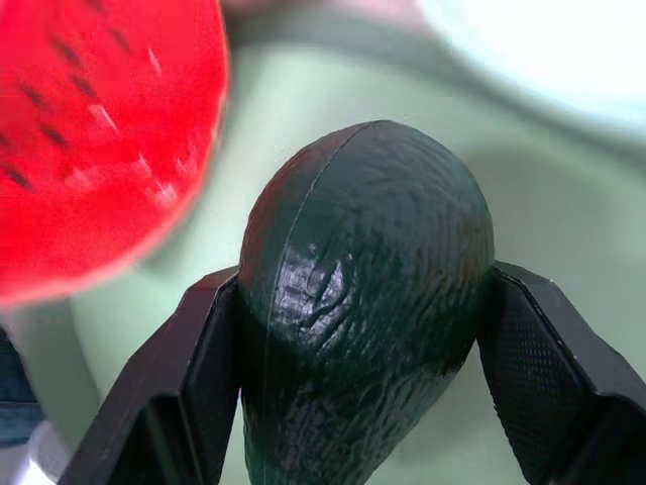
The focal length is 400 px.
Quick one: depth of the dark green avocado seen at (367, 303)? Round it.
Estimated at 6 centimetres.
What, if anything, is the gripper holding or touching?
It is holding a dark green, wrinkled object that looks like an avocado.
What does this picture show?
A close-up of a dark green, avocado-like object between two black gripper fingers over a pale green surface, with a red item with dark marks at the upper left and a whitish rounded object at the upper right.
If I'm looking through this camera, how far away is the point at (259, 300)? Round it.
About 7 centimetres from the camera.
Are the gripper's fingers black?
Yes, the gripper's fingers are black.
